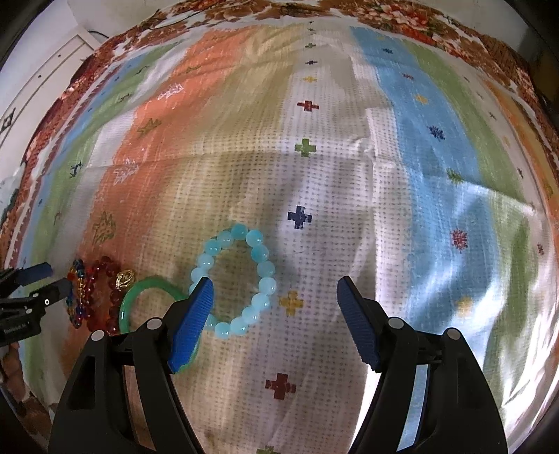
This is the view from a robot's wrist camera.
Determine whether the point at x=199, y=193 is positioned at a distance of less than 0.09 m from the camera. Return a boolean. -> False
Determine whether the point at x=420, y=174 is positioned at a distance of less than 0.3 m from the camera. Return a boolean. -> True
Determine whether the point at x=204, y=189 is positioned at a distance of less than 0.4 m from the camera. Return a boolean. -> True
